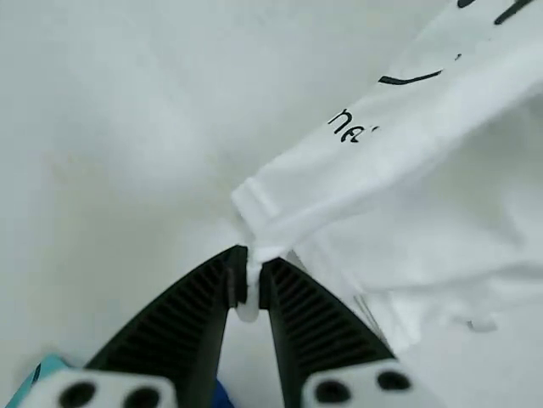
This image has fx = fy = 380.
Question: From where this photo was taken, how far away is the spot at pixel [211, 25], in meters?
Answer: 0.236 meters

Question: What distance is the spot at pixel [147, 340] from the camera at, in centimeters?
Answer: 8.9 centimeters

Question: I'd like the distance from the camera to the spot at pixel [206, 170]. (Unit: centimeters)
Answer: 25.3 centimeters

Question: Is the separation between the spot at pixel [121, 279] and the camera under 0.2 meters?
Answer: nope

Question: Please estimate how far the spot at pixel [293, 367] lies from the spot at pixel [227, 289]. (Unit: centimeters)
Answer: 3.9 centimeters

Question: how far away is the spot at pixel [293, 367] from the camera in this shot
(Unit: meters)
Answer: 0.084 meters

